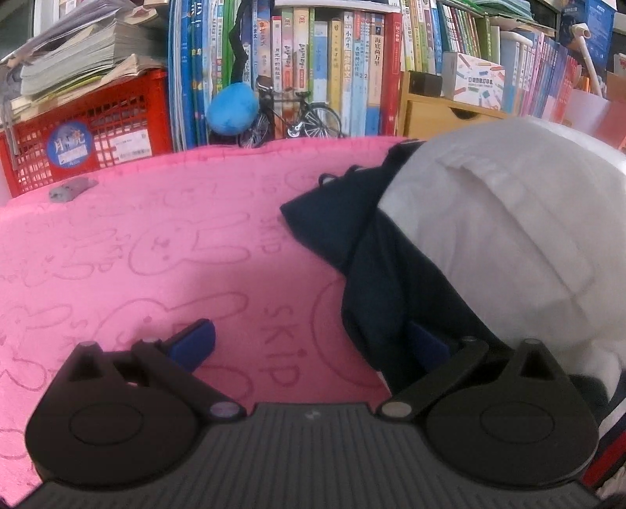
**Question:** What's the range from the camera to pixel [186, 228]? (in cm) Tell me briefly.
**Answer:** The depth of pixel [186, 228] is 23.6 cm.

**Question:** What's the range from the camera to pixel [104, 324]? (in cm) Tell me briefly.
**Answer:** The depth of pixel [104, 324] is 14.8 cm.

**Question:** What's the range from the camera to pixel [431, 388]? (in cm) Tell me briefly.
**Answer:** The depth of pixel [431, 388] is 6.8 cm.

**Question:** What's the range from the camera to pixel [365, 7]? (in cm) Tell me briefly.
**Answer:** The depth of pixel [365, 7] is 32.6 cm.

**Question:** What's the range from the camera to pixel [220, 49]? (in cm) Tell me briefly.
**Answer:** The depth of pixel [220, 49] is 32.4 cm.

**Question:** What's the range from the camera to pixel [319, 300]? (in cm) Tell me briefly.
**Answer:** The depth of pixel [319, 300] is 17.6 cm.

